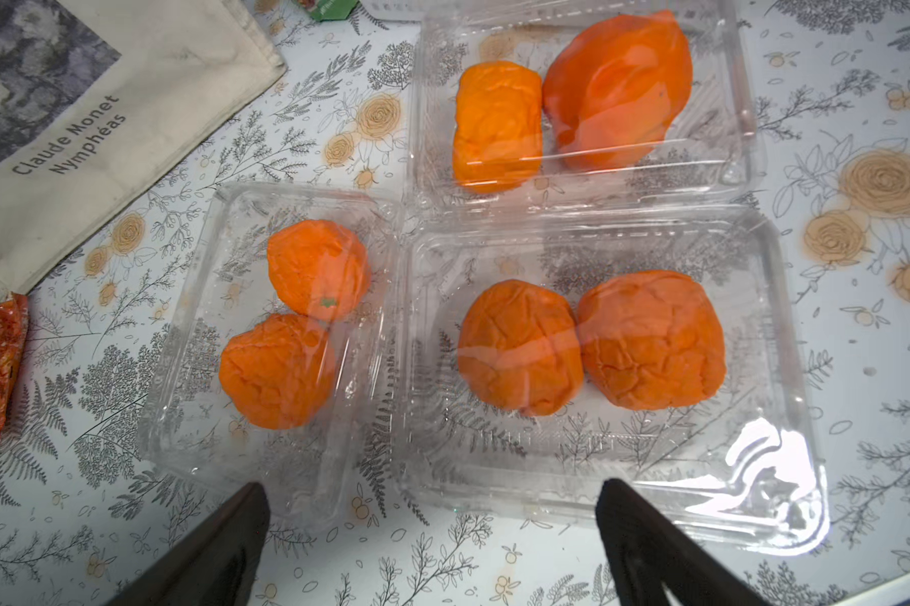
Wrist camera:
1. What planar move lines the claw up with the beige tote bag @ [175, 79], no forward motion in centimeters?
left 20.9 cm, up 11.4 cm
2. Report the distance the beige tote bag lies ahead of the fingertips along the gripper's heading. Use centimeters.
about 26.7 cm
